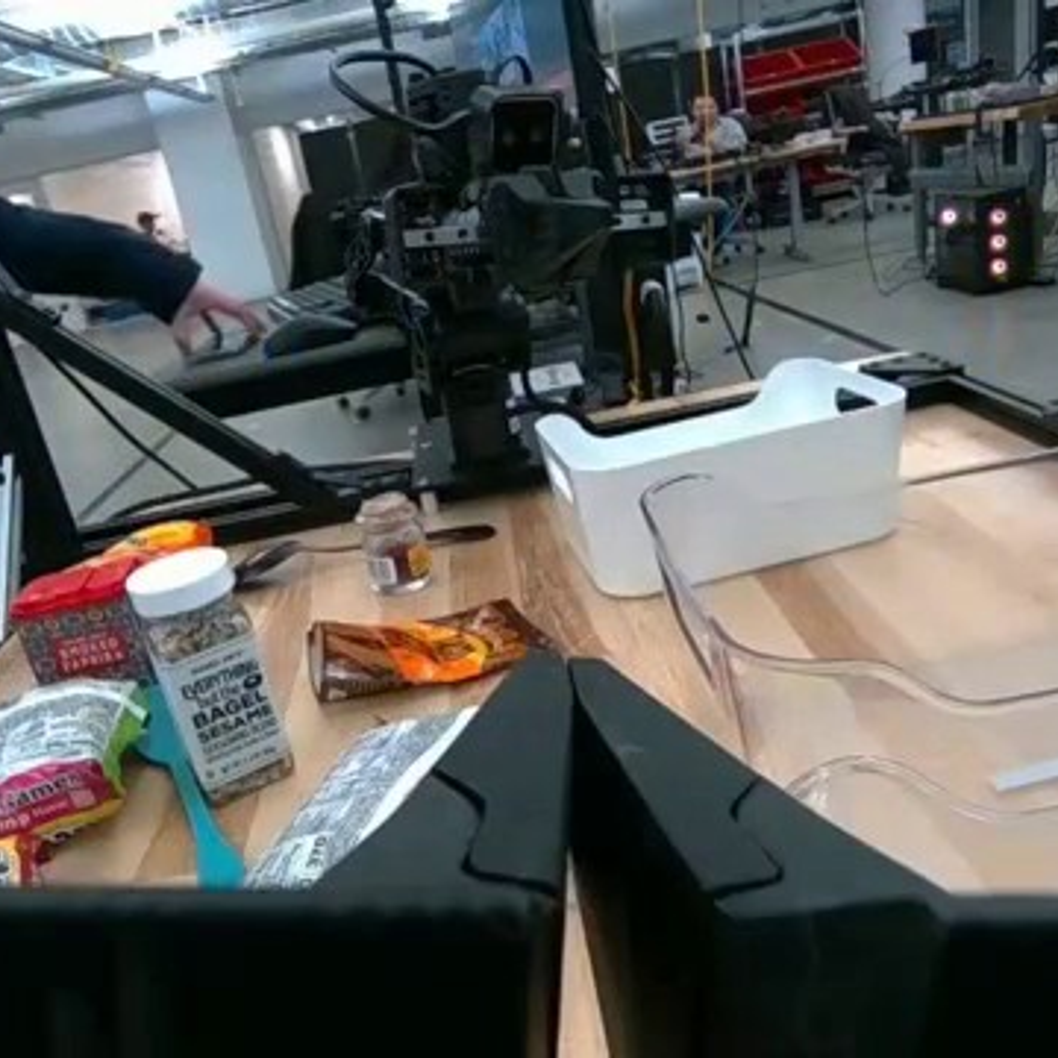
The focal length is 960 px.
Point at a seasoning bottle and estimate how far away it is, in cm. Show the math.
Pixel: (195, 621)
Edges: (167, 556), (240, 795)
Size in the image = √((240 - 167)² + (795 - 556)²) = 250 px
True size ≈ 11.5 cm
Distance = focal length × true size / size in the image = 960 × 11.5 / 250 = 44.2 cm
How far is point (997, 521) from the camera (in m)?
0.54
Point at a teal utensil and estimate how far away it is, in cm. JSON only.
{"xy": [221, 865], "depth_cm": 39.1}
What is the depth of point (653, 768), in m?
0.07
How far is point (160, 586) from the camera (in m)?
0.40
